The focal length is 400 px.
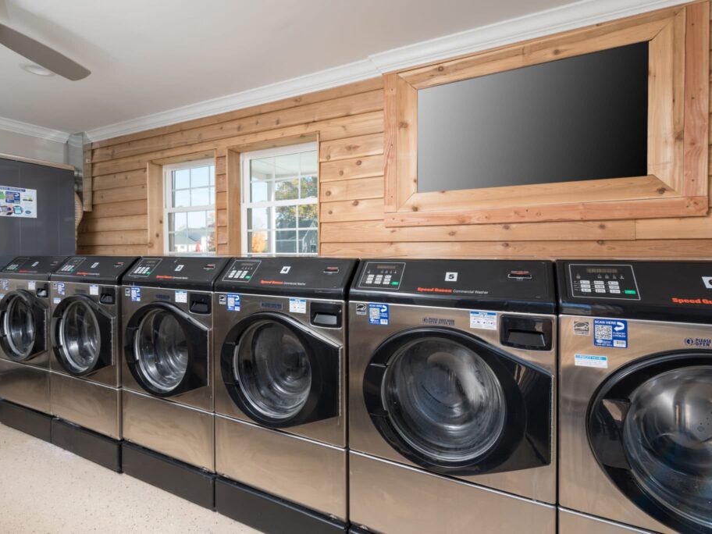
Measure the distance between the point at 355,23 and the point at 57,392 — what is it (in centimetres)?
301

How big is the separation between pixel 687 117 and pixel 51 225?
466 centimetres

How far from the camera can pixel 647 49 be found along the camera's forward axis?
2034 mm

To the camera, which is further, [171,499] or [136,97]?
[136,97]

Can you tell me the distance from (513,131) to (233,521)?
256cm

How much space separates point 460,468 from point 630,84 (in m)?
2.05

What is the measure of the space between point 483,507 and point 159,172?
389cm

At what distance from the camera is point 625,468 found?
48.3 inches

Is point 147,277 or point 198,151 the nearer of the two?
point 147,277

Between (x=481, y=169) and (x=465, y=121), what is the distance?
0.32m

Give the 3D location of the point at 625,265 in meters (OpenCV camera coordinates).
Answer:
(0.91, -0.01, 1.36)

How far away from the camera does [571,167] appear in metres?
2.20

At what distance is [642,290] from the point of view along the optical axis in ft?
4.15

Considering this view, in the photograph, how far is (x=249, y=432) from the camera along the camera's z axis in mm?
1903

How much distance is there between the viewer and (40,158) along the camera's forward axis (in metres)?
4.14

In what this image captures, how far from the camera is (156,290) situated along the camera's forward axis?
2.18 metres

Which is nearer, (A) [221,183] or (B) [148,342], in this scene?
(B) [148,342]

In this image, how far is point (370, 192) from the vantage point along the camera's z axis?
2760 millimetres

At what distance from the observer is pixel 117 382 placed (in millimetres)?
2341

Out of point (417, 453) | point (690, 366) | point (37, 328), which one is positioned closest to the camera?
point (690, 366)

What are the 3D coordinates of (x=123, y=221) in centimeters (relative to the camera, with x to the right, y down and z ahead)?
(-236, -46, 403)

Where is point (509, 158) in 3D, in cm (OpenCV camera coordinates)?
(89, -63, 234)

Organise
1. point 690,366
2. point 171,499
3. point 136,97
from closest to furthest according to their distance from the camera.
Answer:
point 690,366, point 171,499, point 136,97
